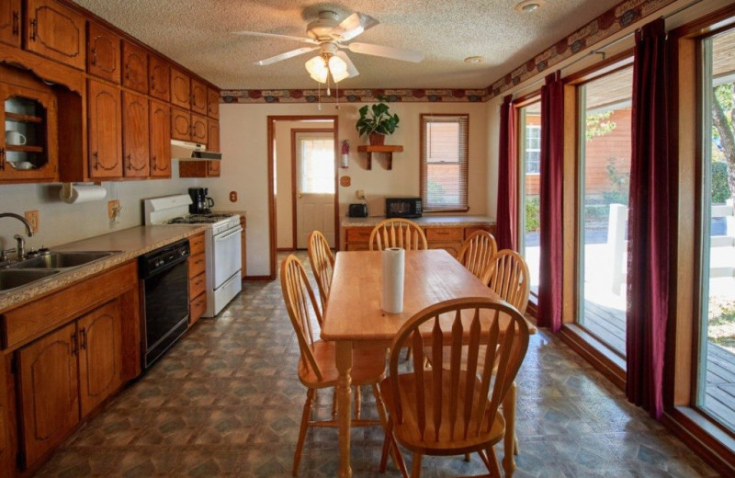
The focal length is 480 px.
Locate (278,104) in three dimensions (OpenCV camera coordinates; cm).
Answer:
(-102, -155, 548)

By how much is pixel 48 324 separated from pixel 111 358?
2.20ft

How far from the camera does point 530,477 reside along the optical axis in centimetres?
202

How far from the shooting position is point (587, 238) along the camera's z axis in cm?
366

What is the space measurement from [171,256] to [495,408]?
2.58m

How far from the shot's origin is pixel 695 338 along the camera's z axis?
2389 mm

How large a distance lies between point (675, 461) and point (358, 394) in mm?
1485

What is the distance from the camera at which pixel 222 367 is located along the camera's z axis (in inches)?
128

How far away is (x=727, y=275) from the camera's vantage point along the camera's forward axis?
2.30 m

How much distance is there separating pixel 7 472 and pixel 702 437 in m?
2.98

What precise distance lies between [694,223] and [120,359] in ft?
10.5

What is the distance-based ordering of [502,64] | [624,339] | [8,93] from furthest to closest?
[502,64] → [624,339] → [8,93]

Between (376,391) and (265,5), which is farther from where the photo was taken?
(265,5)

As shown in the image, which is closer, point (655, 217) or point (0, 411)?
point (0, 411)

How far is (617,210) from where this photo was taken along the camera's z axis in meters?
3.37

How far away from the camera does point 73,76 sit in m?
2.77

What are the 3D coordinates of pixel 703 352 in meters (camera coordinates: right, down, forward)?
(1.68, 0.57, 2.38)

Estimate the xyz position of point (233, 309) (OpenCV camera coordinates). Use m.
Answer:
(-1.30, 0.69, 4.64)

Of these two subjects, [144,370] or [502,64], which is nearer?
[144,370]

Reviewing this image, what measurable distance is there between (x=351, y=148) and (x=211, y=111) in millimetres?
1588

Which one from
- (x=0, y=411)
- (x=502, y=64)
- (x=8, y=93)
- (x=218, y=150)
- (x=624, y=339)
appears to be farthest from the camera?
(x=218, y=150)

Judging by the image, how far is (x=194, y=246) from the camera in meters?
3.98

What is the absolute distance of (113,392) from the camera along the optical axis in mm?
2734
